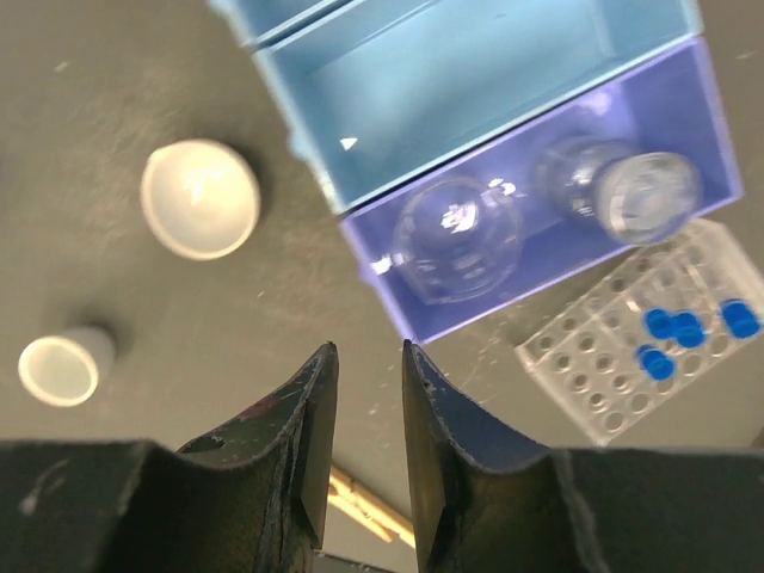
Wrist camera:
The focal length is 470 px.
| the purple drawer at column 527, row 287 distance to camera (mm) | 227 |
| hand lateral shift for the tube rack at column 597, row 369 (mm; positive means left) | -141 |
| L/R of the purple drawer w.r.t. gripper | right |
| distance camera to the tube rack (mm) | 296 |
